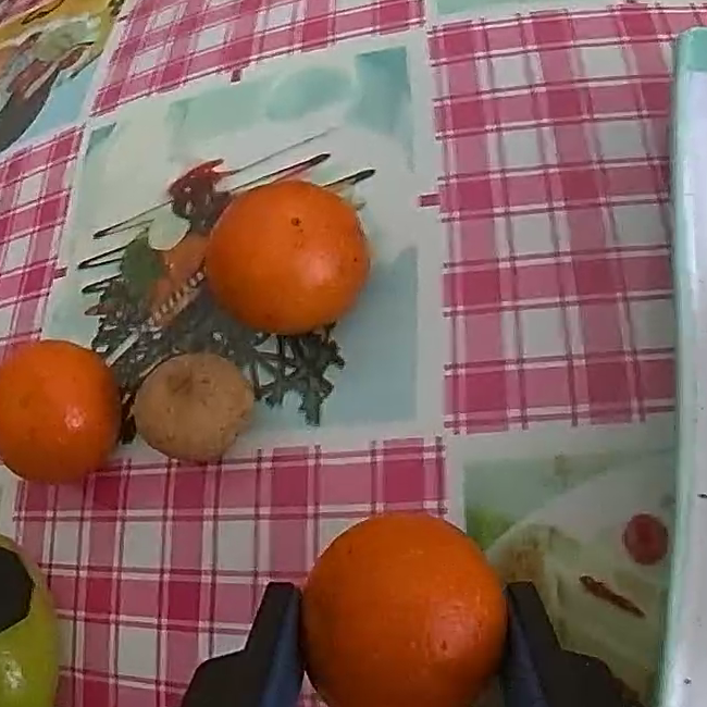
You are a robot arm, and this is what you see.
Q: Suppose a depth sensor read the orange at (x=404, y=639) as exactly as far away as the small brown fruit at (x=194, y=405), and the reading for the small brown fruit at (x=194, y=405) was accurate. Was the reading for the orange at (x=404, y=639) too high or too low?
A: too high
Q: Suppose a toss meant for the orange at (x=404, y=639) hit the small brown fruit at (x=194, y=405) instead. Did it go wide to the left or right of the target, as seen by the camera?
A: left
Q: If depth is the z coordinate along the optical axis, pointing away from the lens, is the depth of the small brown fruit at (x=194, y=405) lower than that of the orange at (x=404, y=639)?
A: no
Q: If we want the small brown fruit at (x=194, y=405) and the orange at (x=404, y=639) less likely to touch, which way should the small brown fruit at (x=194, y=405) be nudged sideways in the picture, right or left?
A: left
